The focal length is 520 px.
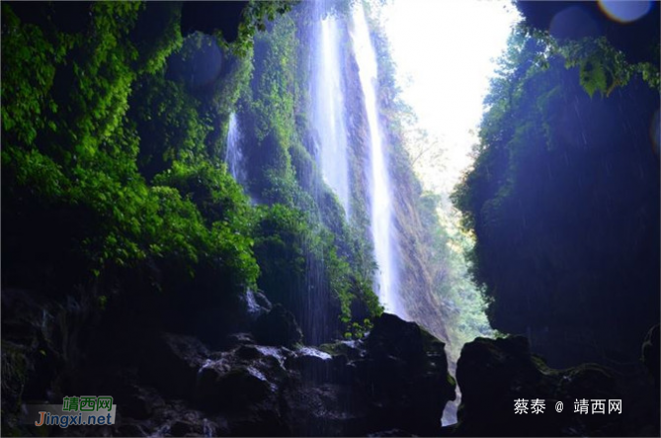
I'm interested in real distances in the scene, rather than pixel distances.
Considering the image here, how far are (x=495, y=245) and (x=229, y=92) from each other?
971 centimetres

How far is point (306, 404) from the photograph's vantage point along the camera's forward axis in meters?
8.61

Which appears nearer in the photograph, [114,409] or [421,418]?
[114,409]

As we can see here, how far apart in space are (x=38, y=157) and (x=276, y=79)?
12.1 m

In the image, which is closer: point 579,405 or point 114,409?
point 114,409

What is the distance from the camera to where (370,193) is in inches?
1085

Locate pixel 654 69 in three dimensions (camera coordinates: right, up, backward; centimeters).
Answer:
(449, 207, -716)

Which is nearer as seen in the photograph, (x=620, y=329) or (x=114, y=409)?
(x=114, y=409)

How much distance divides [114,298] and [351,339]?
6.58 m

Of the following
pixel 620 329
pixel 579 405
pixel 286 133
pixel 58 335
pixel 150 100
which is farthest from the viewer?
pixel 286 133

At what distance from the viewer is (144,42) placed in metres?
9.49

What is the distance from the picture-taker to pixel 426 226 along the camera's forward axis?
37.7m

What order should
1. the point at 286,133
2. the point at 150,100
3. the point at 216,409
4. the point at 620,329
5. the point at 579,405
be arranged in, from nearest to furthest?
the point at 216,409
the point at 579,405
the point at 150,100
the point at 620,329
the point at 286,133

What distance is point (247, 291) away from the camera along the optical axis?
10086 mm

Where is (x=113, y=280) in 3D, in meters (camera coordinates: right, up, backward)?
(-3.11, -0.88, -7.41)

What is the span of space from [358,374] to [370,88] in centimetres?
2444

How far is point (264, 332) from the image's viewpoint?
970 centimetres

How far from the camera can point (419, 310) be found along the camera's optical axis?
29.1 m

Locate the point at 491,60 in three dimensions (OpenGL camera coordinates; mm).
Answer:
(5818, 5711, -18688)

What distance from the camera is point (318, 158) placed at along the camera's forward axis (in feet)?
71.9

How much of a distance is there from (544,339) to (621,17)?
11249 mm

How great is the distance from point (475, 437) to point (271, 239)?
5985 mm

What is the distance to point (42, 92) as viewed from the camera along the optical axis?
259 inches
